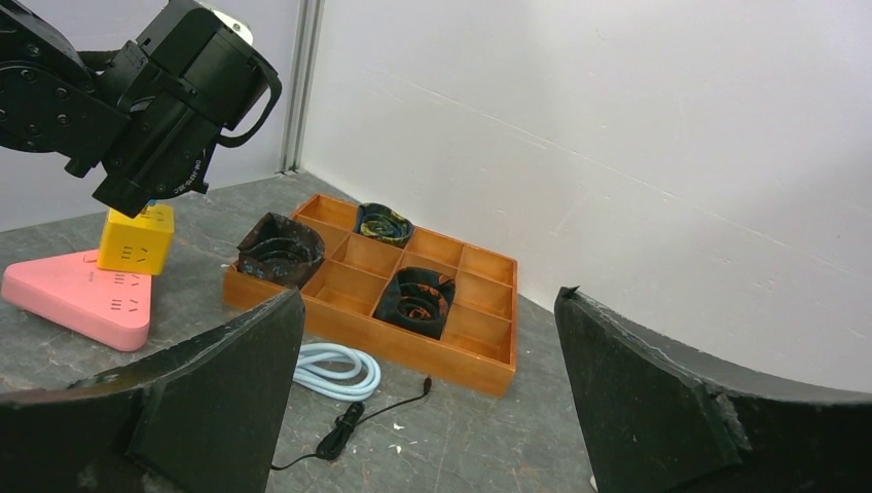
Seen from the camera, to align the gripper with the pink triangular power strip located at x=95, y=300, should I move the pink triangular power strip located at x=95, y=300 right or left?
right
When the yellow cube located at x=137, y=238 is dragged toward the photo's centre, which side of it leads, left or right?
right
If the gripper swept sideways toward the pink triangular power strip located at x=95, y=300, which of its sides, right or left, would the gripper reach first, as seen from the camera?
right
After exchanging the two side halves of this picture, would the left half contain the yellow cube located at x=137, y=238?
no
